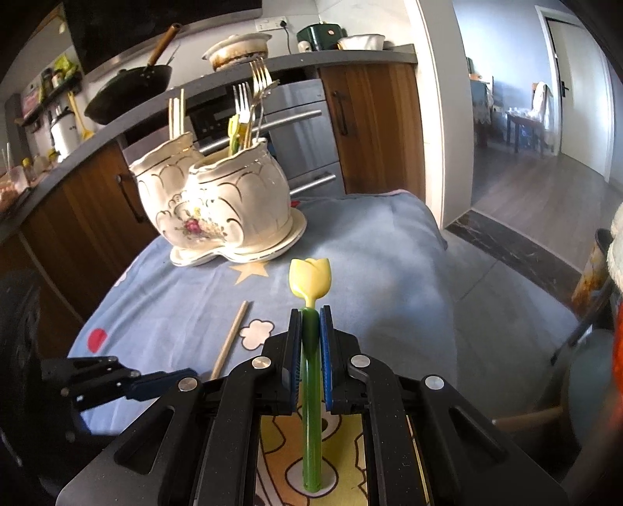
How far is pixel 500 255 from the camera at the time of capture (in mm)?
795

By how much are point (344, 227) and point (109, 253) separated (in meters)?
0.67

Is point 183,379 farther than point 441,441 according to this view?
Yes

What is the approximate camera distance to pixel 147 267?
299mm

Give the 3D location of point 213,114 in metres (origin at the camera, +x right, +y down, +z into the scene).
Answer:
(-0.255, -0.371, 0.504)

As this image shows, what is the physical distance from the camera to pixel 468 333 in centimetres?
60.7

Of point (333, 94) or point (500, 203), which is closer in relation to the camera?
point (333, 94)

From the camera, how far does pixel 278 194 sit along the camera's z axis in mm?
214

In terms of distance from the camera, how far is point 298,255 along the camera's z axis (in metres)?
0.25

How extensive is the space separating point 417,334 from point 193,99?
0.68 meters

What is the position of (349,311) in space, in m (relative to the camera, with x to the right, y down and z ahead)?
(0.029, 0.041, 0.177)

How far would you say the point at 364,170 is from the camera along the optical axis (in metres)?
0.80

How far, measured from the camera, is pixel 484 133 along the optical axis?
185.3cm

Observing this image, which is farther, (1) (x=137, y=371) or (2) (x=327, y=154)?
(2) (x=327, y=154)

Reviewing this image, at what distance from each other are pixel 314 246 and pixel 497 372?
67.1 cm

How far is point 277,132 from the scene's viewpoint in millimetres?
602

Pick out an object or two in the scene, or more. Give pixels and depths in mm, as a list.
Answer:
- cream floral two-pot ceramic holder (218,210): 195 mm

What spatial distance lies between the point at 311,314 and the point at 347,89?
762 millimetres
